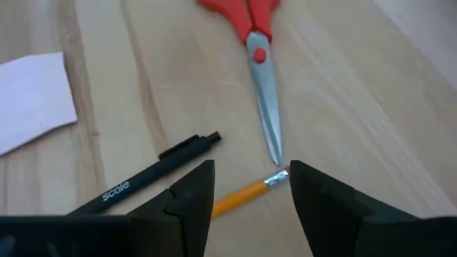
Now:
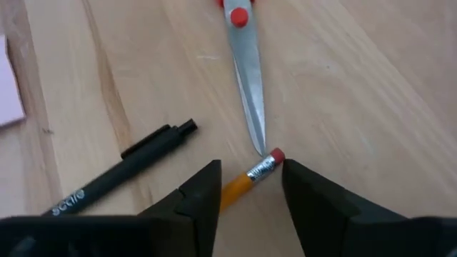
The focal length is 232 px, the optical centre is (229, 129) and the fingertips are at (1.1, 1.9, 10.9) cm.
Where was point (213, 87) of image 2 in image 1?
[235, 107]
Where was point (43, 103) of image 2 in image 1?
[92, 112]
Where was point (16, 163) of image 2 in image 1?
[68, 157]
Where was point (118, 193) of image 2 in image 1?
[153, 186]
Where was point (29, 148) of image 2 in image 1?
[80, 146]
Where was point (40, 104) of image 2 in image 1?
[90, 112]
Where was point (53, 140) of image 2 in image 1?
[100, 141]
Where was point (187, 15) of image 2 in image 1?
[216, 51]
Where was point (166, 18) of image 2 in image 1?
[199, 53]
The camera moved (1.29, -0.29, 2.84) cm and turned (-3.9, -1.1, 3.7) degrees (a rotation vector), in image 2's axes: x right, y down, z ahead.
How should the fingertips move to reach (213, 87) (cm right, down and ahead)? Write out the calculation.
Match in image 1: (235, 107)
Lens distortion: small
With the camera's turn undone = (235, 107) rotated by (3.9, 1.1, -3.7) degrees = (238, 90)
Shift in x = 238 - 213 = 25 px
Pixels from centre = 238 - 229 = 9 px
Depth = (focal length * move right - pixels from centre * move ahead) / shift = (232 * 1.29 - 9 * 2.84) / 25 = (299.28 - 25.56) / 25 = 273.72 / 25 = 10.9 cm
Right of the camera = (x - centre x) * depth / focal length = (213 - 229) * 10.9 / 232 = -0.8 cm
Down from the camera = (y - centre y) * depth / focal length = (87 - 129) * 10.9 / 232 = -2.0 cm
Offset = (right, down, depth) - fingertips = (-0.8, -2.0, 10.9) - (1.1, 1.9, 10.9) = (-1.9, -3.9, 0.0) cm
Between the fingers? no
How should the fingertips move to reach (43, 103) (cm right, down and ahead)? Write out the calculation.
Match in image 1: (92, 112)
Lens distortion: small
With the camera's turn undone = (92, 112) rotated by (3.9, 1.1, -3.7) degrees = (96, 105)
Shift in x = 96 - 43 = 53 px
Pixels from centre = 96 - 229 = -133 px
Depth = (focal length * move right - pixels from centre * move ahead) / shift = (232 * 1.29 - (-133) * 2.84) / 53 = (299.28 - (-377.72)) / 53 = 677 / 53 = 12.8 cm
Right of the camera = (x - centre x) * depth / focal length = (43 - 229) * 12.8 / 232 = -10.3 cm
Down from the camera = (y - centre y) * depth / focal length = (103 - 129) * 12.8 / 232 = -1.4 cm
Offset = (right, down, depth) - fingertips = (-10.3, -1.4, 12.8) - (1.1, 1.9, 10.9) = (-11.4, -3.3, 1.9) cm
Between the fingers? no
